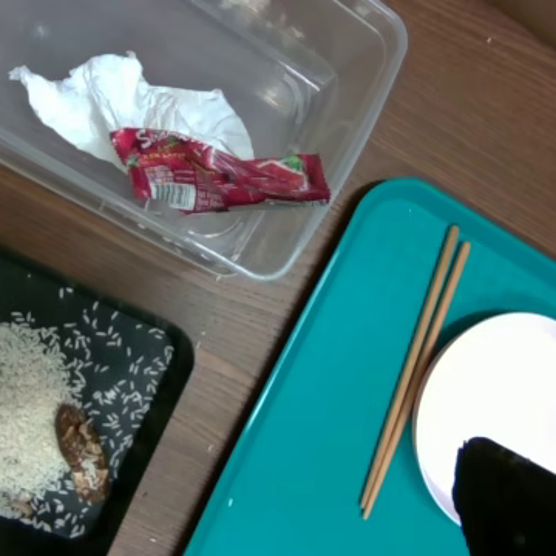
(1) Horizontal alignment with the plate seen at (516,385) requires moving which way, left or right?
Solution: right
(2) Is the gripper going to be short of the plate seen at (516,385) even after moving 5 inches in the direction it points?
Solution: yes
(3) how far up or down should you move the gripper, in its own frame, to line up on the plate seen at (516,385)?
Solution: down: 7.7 inches
